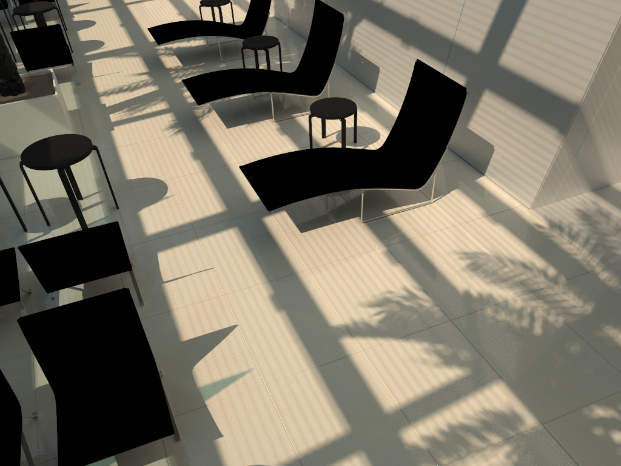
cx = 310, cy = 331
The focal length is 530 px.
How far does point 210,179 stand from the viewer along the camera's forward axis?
6.21 meters

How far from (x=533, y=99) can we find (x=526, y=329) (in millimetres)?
2502

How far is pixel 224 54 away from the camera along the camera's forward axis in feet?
30.1

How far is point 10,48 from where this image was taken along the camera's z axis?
919 cm

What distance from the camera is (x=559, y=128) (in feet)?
16.4

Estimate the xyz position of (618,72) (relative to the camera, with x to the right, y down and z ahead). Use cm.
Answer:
(274, -231, 471)

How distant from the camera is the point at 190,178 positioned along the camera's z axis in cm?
625

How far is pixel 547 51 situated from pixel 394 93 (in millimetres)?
2624

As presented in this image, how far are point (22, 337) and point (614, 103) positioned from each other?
18.9ft

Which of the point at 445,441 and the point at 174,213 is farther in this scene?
the point at 174,213

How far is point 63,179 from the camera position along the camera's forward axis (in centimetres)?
507

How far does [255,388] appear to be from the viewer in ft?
13.1

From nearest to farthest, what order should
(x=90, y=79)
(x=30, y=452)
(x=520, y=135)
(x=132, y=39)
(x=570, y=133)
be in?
(x=30, y=452), (x=570, y=133), (x=520, y=135), (x=90, y=79), (x=132, y=39)

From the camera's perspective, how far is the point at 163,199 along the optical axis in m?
5.94

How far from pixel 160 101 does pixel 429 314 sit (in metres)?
5.72

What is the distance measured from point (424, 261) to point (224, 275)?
1.88 meters

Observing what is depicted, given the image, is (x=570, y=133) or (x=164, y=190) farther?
(x=164, y=190)

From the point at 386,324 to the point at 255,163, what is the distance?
2342 millimetres

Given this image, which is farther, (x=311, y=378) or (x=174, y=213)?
(x=174, y=213)

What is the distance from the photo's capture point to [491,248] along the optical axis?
5055 millimetres

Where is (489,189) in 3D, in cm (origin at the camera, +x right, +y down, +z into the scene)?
(196, -155, 578)

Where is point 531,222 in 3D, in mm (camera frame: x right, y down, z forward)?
(2225, -1097, 5321)

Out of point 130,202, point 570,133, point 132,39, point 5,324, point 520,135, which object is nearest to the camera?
point 5,324
